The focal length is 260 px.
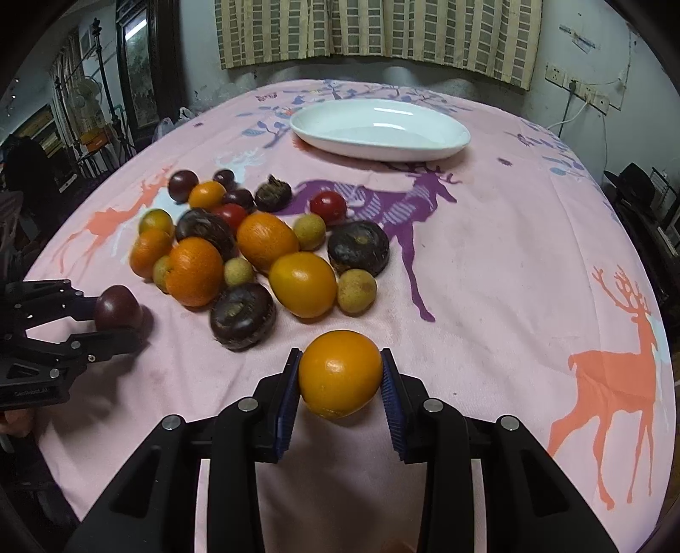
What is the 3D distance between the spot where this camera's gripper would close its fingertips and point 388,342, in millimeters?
31

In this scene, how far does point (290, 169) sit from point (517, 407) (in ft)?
0.984

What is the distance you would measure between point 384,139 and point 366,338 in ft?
1.017

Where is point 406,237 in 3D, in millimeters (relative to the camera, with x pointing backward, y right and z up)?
(-196, 50, 41)

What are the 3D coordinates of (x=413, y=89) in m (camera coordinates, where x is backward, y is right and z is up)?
(-0.511, 0.185, 0.515)

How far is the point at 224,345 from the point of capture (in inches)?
5.48

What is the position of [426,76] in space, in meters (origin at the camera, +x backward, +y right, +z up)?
(-0.773, 0.350, 0.881)

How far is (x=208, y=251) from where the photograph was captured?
0.149 m

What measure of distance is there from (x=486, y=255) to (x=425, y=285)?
67 mm

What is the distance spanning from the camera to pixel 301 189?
9.56 inches

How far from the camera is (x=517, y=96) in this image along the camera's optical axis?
0.663 m

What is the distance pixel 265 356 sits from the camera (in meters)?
0.142

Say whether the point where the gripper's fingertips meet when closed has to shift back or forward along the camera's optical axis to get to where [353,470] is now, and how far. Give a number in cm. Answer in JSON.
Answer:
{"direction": "back", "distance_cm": 2.5}

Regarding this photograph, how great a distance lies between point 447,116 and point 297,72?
1022mm

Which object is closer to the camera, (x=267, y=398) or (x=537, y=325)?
(x=267, y=398)

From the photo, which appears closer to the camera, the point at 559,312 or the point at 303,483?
the point at 303,483

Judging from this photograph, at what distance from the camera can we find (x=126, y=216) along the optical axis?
248 mm

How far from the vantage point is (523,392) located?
0.120 m

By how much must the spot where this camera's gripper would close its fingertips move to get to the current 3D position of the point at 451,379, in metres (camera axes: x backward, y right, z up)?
(-0.001, 0.060, -0.013)

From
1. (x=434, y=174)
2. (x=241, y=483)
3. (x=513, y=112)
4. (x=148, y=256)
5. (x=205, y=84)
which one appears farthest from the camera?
(x=205, y=84)

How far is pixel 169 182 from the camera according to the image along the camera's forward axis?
9.28 inches

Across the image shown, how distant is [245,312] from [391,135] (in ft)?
1.067

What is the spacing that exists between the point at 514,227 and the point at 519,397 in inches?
6.45

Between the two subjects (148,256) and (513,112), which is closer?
(148,256)

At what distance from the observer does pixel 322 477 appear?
102mm

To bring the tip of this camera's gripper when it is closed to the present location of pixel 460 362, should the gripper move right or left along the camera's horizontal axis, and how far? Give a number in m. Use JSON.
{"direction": "right", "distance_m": 0.067}

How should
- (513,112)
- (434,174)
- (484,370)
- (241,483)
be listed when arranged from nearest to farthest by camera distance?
(241,483), (484,370), (434,174), (513,112)
